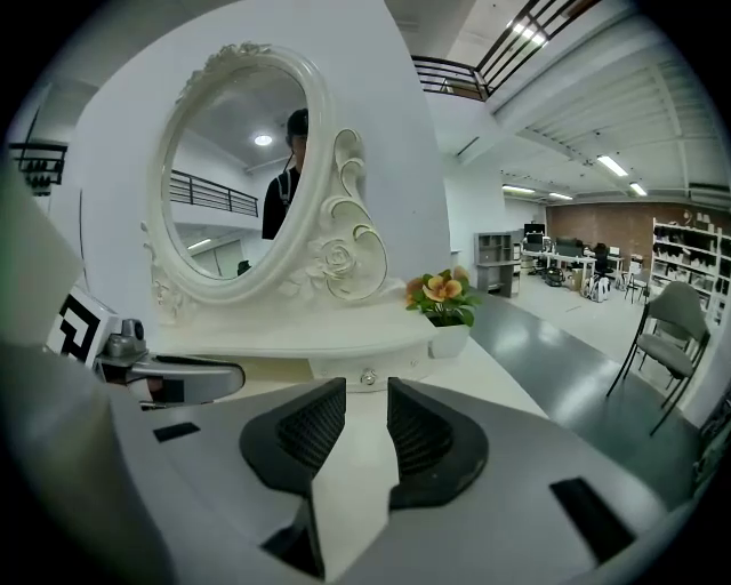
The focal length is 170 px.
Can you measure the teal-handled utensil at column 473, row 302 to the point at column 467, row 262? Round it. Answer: I can't see the teal-handled utensil here.
Give the pixel coordinates of a round knob. Answer: column 368, row 376
Estimate the real-world distance between the point at column 331, row 408 and the point at column 329, row 318. Round it. Answer: 21 centimetres
Need the farther of the point at column 463, row 337 and the point at column 446, row 203 from the camera. Answer: the point at column 446, row 203
